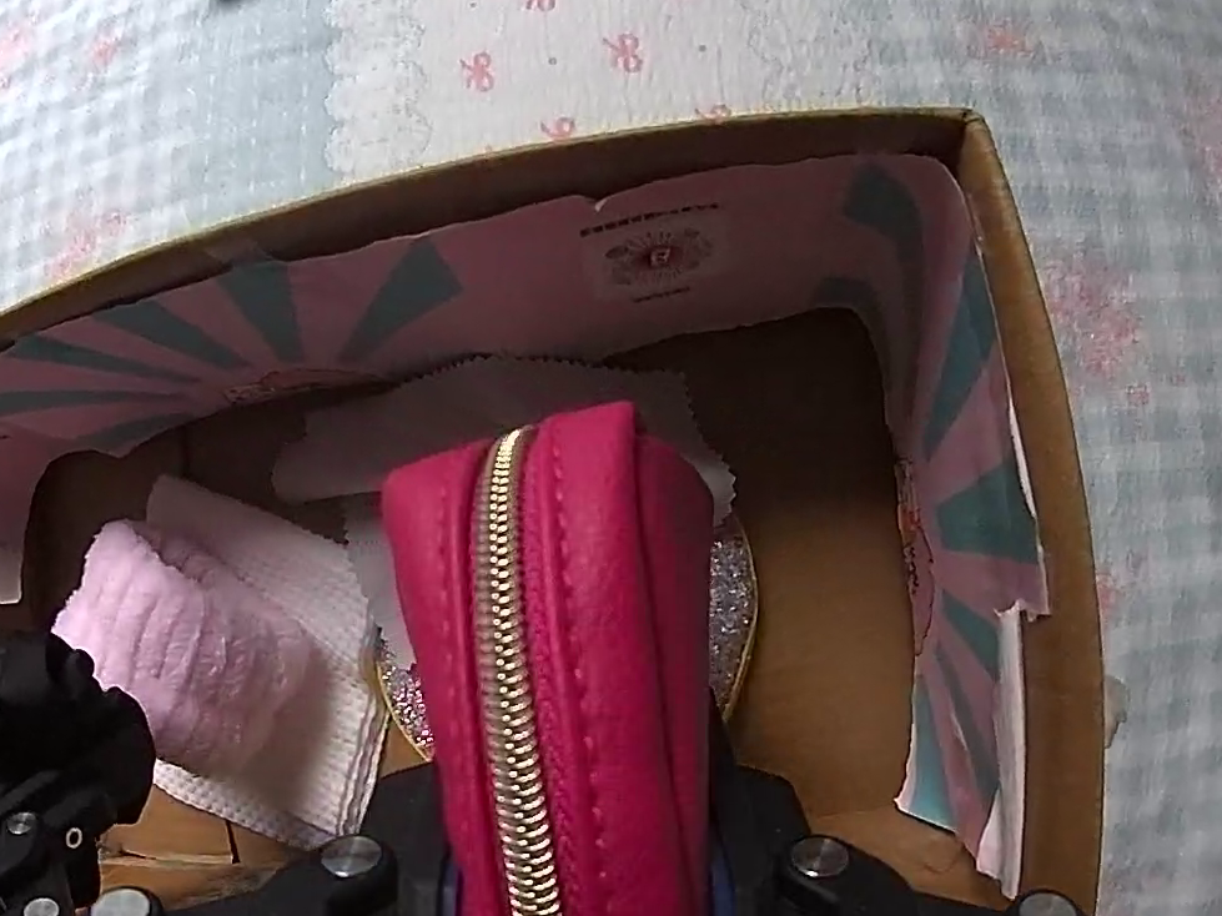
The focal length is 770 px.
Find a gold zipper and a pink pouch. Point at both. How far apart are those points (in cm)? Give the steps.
Gold zipper: pixel (502, 614), depth ≈ 8.5 cm
Pink pouch: pixel (551, 552), depth ≈ 8.5 cm
Difference across the image ≈ 0.9 cm
Depth difference = 8.5 - 8.5 = 0.0 cm
Straight-line distance = √(difference across the image² + depth difference²) = √(0.9² + 0.0²) = 0.9 cm
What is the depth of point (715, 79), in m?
0.207
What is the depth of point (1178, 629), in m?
0.180
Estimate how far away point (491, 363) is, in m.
0.189
